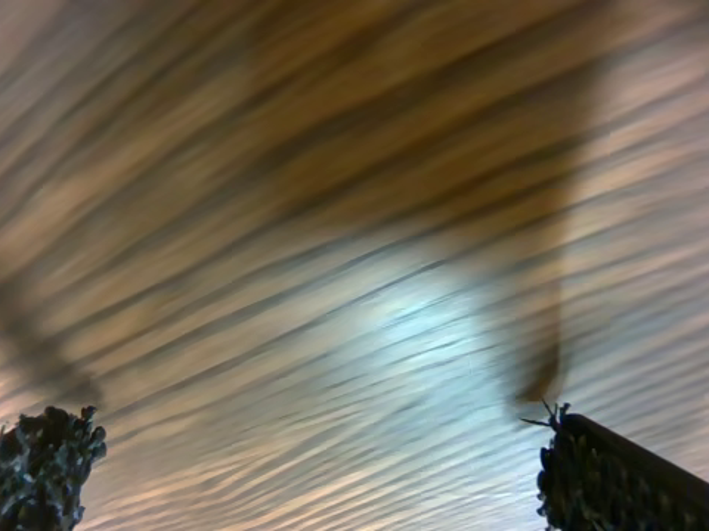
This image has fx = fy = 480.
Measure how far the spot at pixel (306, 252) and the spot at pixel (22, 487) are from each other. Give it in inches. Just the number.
2.3
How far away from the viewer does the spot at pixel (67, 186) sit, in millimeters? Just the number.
75
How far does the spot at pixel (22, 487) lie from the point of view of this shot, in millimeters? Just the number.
72
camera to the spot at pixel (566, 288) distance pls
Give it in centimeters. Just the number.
9.0
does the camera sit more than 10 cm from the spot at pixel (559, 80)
No
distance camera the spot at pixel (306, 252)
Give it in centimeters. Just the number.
8.4
